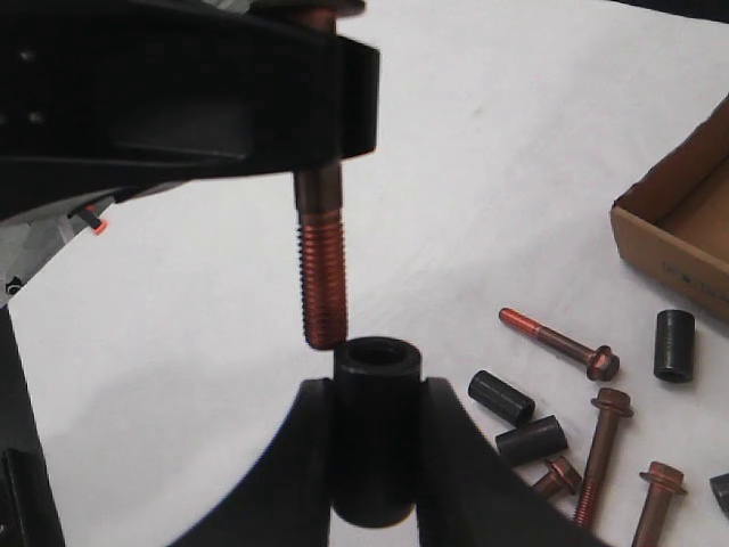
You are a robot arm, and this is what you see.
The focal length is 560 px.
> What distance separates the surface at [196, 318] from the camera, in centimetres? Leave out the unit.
47.0
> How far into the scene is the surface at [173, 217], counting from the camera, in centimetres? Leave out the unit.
57.0
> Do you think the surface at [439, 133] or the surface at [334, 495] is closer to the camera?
surface at [334, 495]
